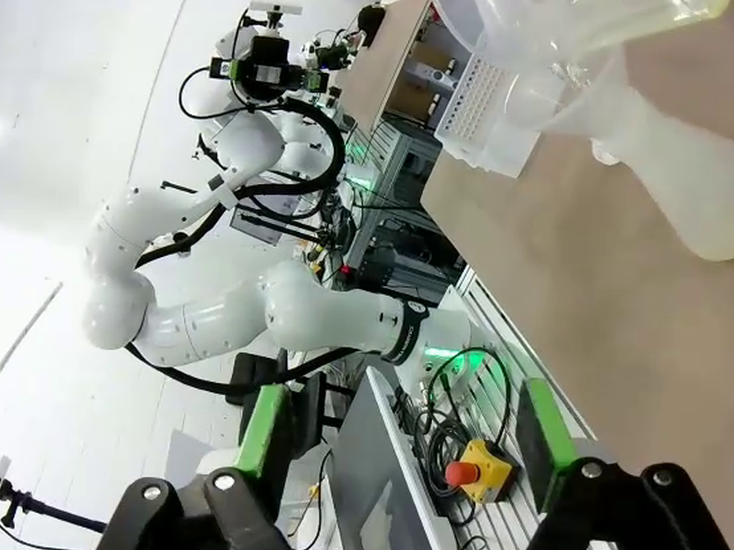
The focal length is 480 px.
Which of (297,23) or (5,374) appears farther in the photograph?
(297,23)

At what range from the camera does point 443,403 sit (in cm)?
88.6

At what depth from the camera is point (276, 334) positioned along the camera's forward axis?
2.479 ft

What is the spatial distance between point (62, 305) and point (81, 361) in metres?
0.612

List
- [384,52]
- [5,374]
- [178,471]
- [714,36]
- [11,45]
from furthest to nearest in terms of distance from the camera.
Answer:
[11,45] > [5,374] > [384,52] > [178,471] > [714,36]

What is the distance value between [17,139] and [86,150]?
0.845 meters

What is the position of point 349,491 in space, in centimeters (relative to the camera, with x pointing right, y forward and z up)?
(-4.7, 109.2, -52.7)

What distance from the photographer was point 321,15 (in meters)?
4.321

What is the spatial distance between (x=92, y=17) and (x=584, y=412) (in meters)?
5.142

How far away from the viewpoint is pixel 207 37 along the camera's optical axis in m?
4.149

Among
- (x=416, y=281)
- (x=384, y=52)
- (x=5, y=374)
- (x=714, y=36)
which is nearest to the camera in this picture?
(x=714, y=36)

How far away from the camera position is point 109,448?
7.677 ft

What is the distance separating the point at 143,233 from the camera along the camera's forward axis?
73.2 centimetres

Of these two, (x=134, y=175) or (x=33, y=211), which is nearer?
(x=33, y=211)

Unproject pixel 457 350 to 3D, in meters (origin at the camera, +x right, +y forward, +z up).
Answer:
(0.169, 0.882, -0.142)

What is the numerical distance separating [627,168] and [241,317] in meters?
0.626

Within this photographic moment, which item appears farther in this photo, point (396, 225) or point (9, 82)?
point (9, 82)

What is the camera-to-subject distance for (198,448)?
1317mm

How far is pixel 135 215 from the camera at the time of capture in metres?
0.716

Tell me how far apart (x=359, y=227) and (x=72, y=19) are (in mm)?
4125

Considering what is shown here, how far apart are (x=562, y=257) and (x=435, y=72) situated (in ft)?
4.503

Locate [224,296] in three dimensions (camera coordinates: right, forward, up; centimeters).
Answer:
(-24.7, 80.8, -3.7)

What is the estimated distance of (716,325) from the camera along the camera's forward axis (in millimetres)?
316
